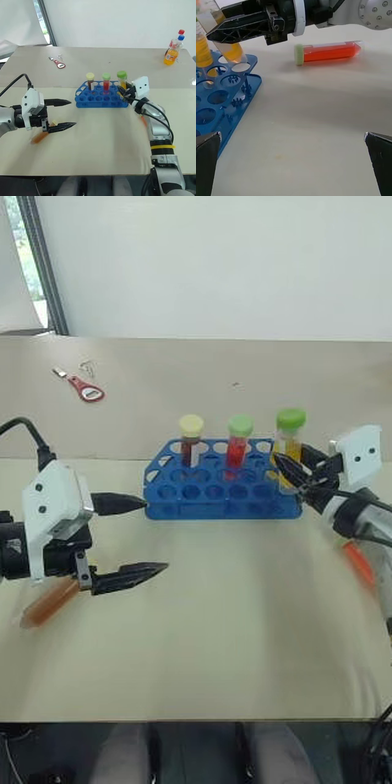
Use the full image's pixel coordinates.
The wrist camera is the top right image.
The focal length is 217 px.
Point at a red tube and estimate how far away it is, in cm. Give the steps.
Position in the image: (327, 52)
Edges: (295, 55), (360, 51)
Span in the image = √((360 − 295)² + (55 − 51)²) = 65 px
Actual span ≈ 11.2 cm
Distance from the camera = focal length × actual span ÷ span in the image = 217 × 11.2 ÷ 65 = 37.4 cm
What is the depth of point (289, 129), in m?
0.290
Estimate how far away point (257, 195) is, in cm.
23.2
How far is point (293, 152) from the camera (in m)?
0.265
